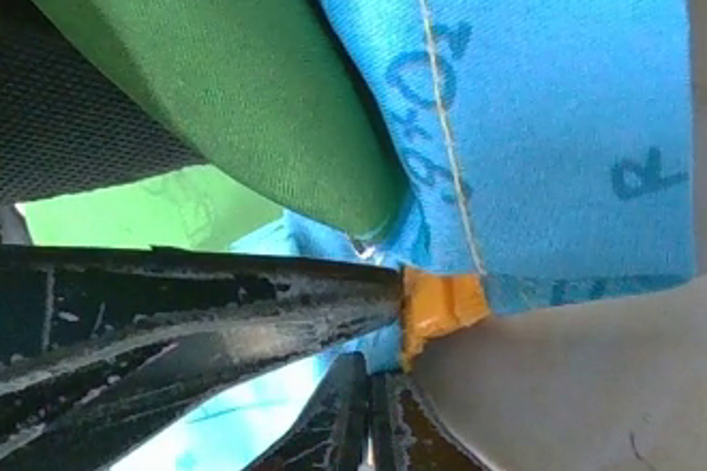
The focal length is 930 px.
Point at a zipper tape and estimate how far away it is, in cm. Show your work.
Location: (442, 307)
Opposite edges: (403, 317), (487, 317)
Apparent size = 487 − 403 = 84 px
Actual size ≈ 1.1 cm
Depth = focal length × actual size / apparent size = 930 × 1.1 / 84 = 12.2 cm
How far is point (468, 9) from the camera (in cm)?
7.3
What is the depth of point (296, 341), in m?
0.120
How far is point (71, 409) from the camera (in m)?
0.111
